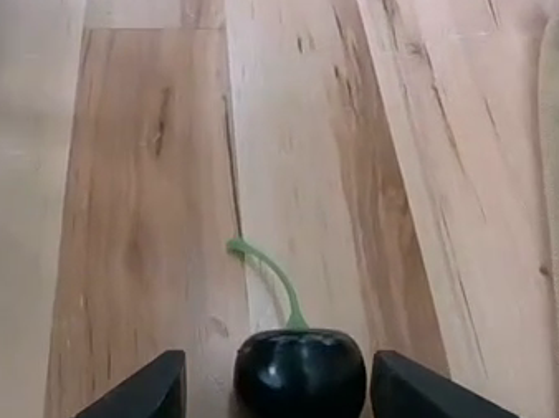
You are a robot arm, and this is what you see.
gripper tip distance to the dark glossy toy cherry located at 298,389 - 1.1 centimeters.
